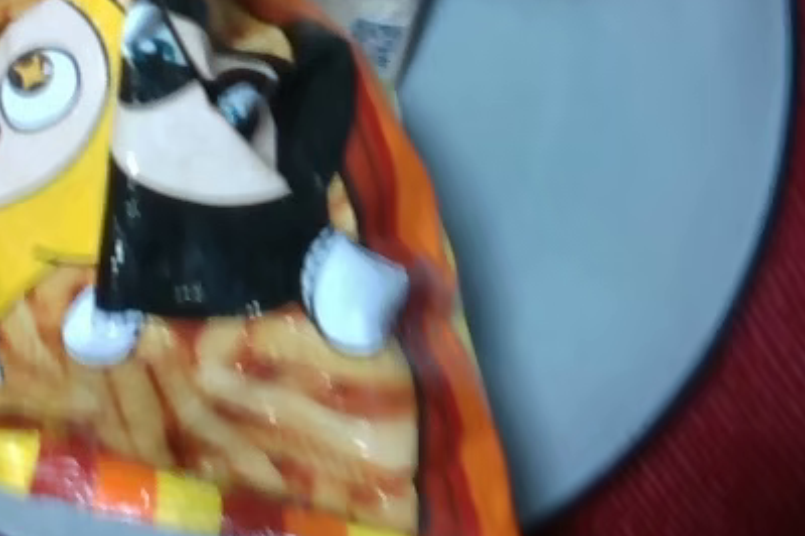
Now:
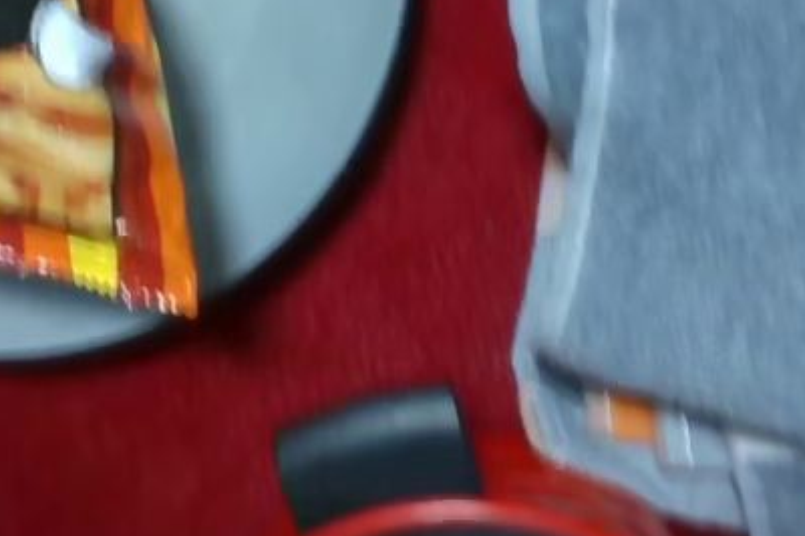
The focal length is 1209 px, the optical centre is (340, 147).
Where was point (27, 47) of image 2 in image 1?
[297, 302]
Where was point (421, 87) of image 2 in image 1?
[783, 240]
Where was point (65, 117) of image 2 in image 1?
[350, 392]
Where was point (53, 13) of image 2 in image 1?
[330, 249]
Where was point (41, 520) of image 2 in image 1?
out of view
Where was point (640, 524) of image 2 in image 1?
out of view
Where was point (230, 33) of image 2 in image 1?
[517, 175]
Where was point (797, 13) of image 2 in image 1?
out of view
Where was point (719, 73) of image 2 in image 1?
out of view
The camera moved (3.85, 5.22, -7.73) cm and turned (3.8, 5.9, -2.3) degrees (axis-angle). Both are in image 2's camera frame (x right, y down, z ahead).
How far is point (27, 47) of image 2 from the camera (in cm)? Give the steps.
Same point in image 1: (297, 302)
Lens distortion: small
Corrected for the turn = (297, 302) rotated by (-3.8, -5.9, 2.3) degrees = (162, 382)
Disparity in y = 382 - 47 = 335 px
Pixels from centre = 382 - 147 = 235 px
Depth = (focal length * move down - pixels from centre * move ahead) / disparity = (1209 * 5.22 - 235 * (-7.73)) / 335 = (6310.98 - (-1816.55)) / 335 = 8127.53 / 335 = 24.3 cm
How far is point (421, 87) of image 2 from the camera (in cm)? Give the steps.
Same point in image 1: (783, 240)
Lens distortion: small
Corrected for the turn = (783, 240) rotated by (-3.8, -5.9, 2.3) degrees = (644, 332)
Disparity in y = 332 - 87 = 245 px
Pixels from centre = 332 - 147 = 185 px
Depth = (focal length * move down - pixels from centre * move ahead) / disparity = (1209 * 5.22 - 185 * (-7.73)) / 245 = (6310.98 - (-1430.05)) / 245 = 7741.03 / 245 = 31.6 cm
